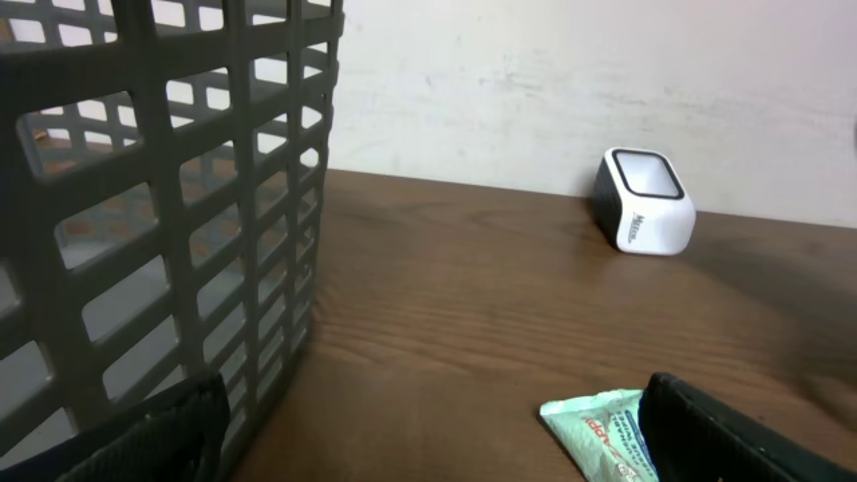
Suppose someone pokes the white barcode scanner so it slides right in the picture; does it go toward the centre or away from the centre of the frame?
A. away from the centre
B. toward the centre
A.
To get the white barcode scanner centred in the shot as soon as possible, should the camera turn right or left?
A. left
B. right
B.
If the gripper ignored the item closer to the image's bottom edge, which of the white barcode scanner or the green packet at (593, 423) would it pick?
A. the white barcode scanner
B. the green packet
A.
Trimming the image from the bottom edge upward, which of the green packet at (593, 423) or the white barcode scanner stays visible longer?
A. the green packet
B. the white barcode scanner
B.
